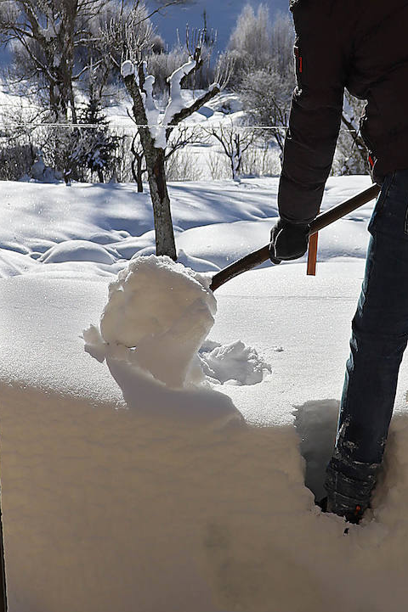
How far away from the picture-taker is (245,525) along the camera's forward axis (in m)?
2.05

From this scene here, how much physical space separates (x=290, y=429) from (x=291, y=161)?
72cm

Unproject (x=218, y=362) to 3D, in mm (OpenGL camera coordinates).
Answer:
(52, -183, -2750)

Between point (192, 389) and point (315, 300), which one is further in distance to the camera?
point (315, 300)

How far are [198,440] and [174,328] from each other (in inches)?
13.3

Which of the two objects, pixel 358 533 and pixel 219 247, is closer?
pixel 358 533

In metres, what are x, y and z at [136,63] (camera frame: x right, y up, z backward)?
(-0.83, 2.95, -9.59)

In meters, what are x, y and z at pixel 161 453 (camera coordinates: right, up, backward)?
(-0.10, -0.37, -2.11)

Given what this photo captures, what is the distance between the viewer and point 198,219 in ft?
30.9

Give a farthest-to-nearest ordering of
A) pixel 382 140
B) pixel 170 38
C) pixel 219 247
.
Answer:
1. pixel 170 38
2. pixel 219 247
3. pixel 382 140

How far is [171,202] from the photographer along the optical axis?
9900 mm

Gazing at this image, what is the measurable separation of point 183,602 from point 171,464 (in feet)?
1.04

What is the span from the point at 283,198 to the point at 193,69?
18.4 ft

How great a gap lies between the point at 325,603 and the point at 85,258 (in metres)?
4.76

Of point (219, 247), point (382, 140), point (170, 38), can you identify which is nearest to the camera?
point (382, 140)

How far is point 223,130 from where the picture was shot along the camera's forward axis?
1257 cm

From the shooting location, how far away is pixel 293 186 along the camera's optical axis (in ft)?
7.16

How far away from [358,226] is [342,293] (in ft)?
15.2

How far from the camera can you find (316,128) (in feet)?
6.71

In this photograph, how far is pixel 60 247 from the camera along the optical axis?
668 centimetres

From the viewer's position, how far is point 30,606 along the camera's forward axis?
1.94 metres

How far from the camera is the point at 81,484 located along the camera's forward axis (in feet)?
6.78

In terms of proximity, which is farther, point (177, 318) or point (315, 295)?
point (315, 295)
